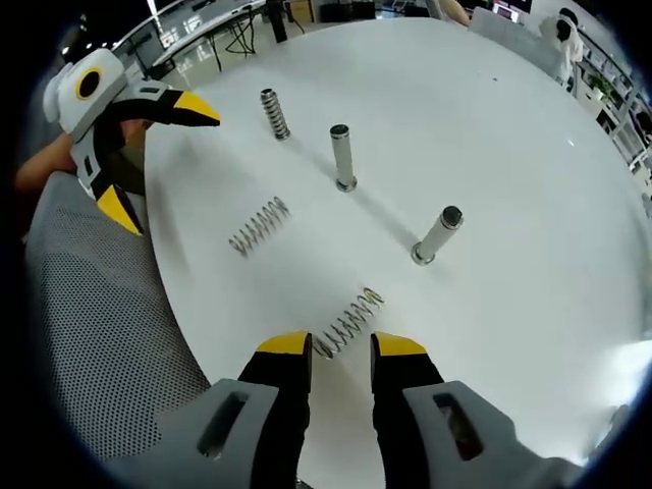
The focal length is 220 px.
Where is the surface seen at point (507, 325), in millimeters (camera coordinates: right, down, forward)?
(124, 61, 108)

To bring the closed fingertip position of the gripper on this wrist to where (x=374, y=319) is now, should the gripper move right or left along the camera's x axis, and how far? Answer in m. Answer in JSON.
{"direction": "right", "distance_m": 0.020}

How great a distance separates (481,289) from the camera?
0.122m

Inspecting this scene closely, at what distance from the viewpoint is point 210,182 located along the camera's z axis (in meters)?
0.189

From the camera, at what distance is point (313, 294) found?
13.7 cm

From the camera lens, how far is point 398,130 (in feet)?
0.603

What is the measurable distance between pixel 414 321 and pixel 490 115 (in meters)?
0.269

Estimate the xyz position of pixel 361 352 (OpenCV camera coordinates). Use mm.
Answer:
(16, 69, 119)

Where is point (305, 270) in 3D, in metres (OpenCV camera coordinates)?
(-0.020, 0.020, 0.144)

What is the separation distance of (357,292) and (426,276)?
0.047 m

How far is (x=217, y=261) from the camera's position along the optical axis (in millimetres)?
155

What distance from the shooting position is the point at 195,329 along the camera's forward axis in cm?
13.5

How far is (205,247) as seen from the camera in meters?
0.161

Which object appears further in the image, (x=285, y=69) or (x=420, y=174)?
(x=285, y=69)

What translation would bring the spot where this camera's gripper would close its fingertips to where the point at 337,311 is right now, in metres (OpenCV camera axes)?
(-0.002, -0.017, 0.006)

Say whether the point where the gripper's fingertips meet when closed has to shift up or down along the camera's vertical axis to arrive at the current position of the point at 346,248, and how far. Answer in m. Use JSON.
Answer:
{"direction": "up", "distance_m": 0.057}

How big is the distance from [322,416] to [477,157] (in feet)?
0.818

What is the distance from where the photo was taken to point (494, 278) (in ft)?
0.404

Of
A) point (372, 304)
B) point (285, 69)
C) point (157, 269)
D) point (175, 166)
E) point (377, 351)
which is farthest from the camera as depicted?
point (285, 69)

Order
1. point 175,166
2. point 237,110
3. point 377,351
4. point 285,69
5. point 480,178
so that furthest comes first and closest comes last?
1. point 285,69
2. point 237,110
3. point 175,166
4. point 480,178
5. point 377,351

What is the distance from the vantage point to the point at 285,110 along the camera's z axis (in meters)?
0.218

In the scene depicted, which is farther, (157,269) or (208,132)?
(208,132)

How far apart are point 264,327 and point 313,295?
0.041 m

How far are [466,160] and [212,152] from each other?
0.271 metres

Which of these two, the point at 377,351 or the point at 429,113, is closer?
the point at 377,351

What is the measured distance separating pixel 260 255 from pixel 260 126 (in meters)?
0.156

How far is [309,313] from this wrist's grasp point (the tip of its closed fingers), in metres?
0.026
